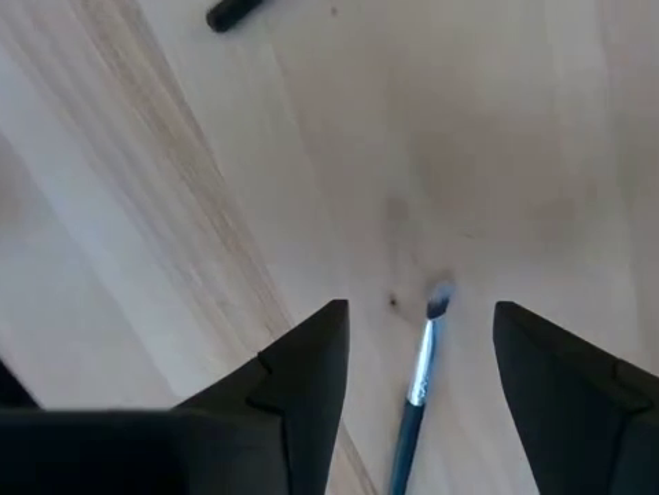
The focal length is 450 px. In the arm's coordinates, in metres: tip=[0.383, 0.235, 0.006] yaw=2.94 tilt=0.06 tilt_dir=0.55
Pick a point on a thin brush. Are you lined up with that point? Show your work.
Thin brush: pixel (420, 374)
Where the gripper would land: (426, 289)
Error right in the image ≈ 0.000 m
Error up in the image ≈ -0.028 m
Image right, in the arm's axes = (cos(yaw), sin(yaw)) = (cos(2.94), sin(2.94)) = (-0.980, 0.200)
Image up, in the arm's axes = (-sin(yaw), cos(yaw)) = (-0.200, -0.980)
Move = error right * image right + error up * image up = 0.000 * (-0.980, 0.200) + (-0.028) * (-0.200, -0.980) = (0.006, 0.027) m
Goal = tip + move = (0.383, 0.235) + (0.006, 0.027) = (0.389, 0.262) m
Length of the move = sqrt(0.006^2 + 0.027^2) = 0.028 m
Lined up (within 0.02 m)? 0.028 >= 0.02, so no
